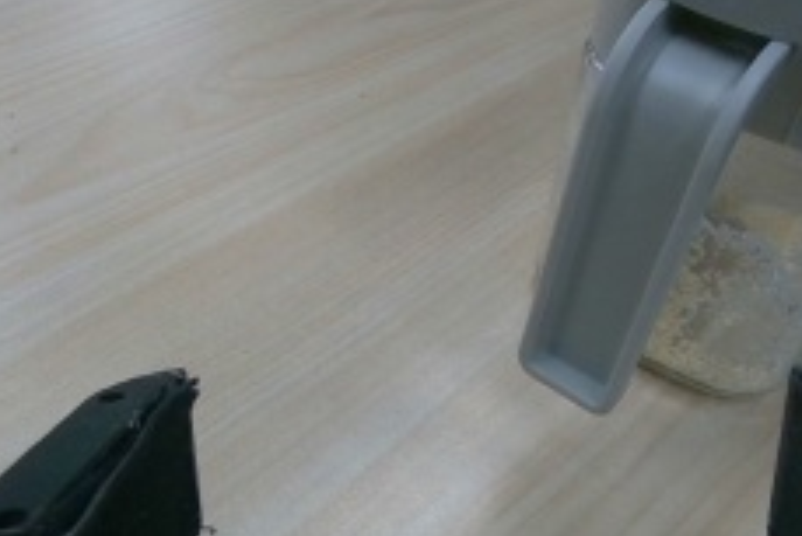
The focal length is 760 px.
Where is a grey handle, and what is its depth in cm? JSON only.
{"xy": [688, 75], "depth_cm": 11.4}
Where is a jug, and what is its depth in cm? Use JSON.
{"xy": [800, 64], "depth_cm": 12.0}
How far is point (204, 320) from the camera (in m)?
0.184
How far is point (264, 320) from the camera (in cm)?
18.6
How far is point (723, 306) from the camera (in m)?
0.163
